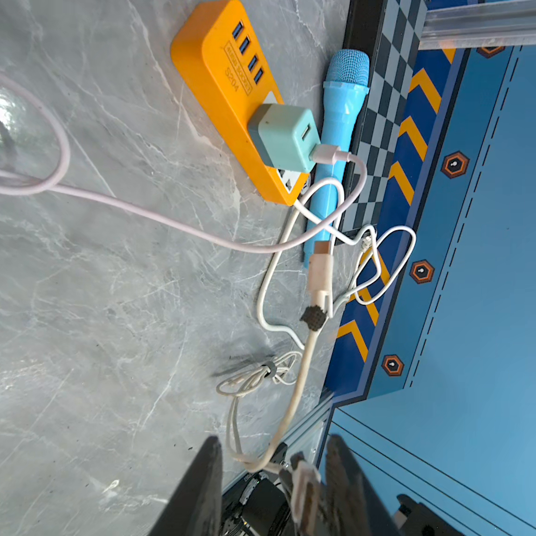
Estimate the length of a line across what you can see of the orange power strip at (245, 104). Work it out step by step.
Actual size ≈ 5.9 cm
Endpoints: (211, 120), (278, 89)
Size in pixels = √((278 - 211)² + (120 - 89)²) = 74 px
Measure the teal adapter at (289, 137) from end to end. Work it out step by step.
Actual size ≈ 5.3 cm
Endpoints: (249, 132), (319, 142)
Size in pixels = √((319 - 249)² + (142 - 132)²) = 71 px
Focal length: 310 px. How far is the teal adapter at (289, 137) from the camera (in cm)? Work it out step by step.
Depth = focal length · actual size / size in pixels = 310 · 5.3 / 71 = 23.1 cm
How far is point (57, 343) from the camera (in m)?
0.201
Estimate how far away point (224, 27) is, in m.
0.199
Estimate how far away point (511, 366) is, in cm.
56.2
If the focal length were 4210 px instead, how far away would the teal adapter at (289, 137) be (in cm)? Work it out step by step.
Depth = focal length · actual size / size in pixels = 4210 · 5.3 / 71 = 314.3 cm
